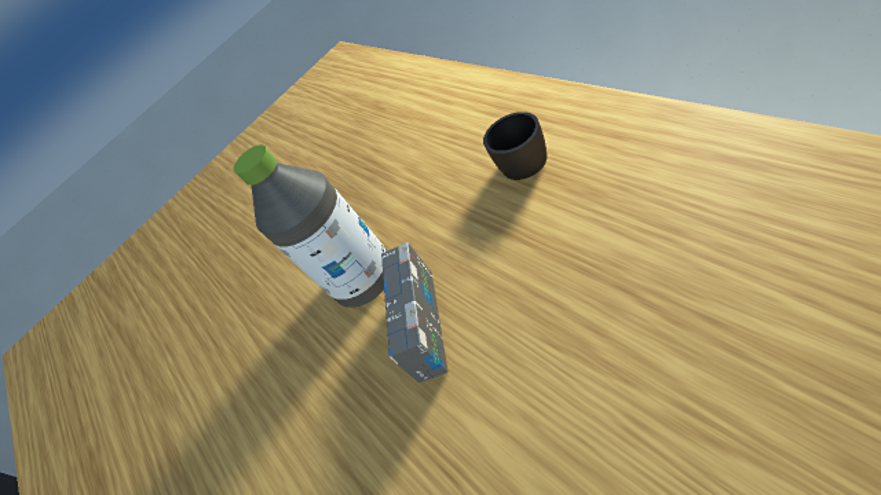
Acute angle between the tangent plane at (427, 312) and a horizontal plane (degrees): 90°
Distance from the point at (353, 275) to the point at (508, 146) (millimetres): 198 mm
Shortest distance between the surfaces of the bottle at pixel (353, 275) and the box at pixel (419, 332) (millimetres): 21 mm
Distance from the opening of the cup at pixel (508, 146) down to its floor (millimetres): 34 mm
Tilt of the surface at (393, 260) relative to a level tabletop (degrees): 0°
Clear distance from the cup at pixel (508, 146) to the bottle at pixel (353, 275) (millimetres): 130 mm
